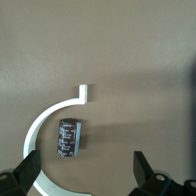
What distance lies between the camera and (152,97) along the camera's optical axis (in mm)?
226

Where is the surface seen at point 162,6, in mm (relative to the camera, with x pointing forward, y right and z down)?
(209, 86, -120)

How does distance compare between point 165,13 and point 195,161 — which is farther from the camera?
point 195,161

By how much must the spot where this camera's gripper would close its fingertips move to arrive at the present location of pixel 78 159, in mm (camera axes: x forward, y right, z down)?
(78, -18, 30)

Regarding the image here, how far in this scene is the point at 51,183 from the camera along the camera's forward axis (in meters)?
0.243

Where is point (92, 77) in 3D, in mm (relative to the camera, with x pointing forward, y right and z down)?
(224, -8, -30)

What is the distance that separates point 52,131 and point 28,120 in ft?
0.132

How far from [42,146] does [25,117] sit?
0.052 meters

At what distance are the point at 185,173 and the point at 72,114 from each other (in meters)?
0.194

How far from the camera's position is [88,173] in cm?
24.4

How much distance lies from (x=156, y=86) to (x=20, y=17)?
0.211 meters

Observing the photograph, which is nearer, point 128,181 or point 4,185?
point 4,185

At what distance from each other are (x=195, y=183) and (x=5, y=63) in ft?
0.823

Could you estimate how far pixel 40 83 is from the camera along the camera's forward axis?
226 millimetres

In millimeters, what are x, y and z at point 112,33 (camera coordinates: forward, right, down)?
(215, 20, -88)

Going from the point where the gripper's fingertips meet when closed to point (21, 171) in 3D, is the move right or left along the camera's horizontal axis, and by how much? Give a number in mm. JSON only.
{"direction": "left", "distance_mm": 45}

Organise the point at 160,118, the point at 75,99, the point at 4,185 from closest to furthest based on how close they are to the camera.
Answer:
the point at 4,185 < the point at 75,99 < the point at 160,118

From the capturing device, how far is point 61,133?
0.683 feet

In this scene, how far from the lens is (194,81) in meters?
0.221

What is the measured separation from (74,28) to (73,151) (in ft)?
0.546

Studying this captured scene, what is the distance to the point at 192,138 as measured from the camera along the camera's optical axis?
23.3 cm

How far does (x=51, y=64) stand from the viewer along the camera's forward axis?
0.729 ft

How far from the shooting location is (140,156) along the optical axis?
5.31 inches

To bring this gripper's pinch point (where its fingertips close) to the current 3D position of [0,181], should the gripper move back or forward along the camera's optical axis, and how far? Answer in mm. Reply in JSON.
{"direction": "back", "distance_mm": 65}

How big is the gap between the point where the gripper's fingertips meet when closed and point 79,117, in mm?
79

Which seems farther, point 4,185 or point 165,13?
point 165,13

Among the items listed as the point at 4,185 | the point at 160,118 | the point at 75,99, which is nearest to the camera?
the point at 4,185
